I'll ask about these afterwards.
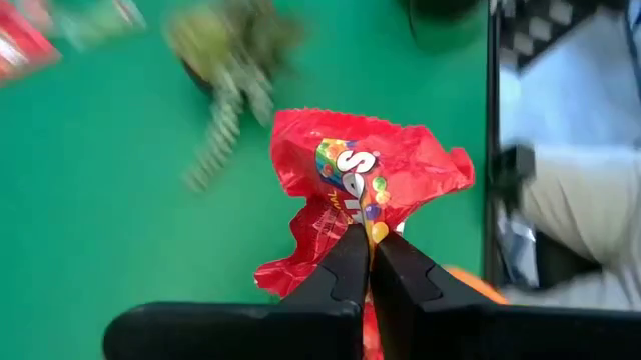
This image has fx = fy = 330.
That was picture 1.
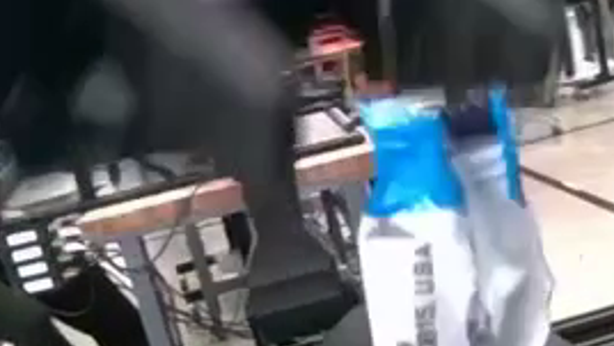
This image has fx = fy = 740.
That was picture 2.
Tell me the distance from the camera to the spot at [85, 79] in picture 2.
14.3 cm

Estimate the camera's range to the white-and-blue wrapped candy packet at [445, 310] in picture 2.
7.3 cm

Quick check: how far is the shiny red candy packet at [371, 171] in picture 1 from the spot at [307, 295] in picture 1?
5.2 cm

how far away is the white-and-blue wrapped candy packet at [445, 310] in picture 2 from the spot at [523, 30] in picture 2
5.0 cm

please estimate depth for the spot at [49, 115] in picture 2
14.5 cm

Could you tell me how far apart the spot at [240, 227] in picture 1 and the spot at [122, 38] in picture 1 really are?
25.7 cm

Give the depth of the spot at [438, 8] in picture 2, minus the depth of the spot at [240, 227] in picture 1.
-20.1 cm

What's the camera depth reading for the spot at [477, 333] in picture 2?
7.4 cm

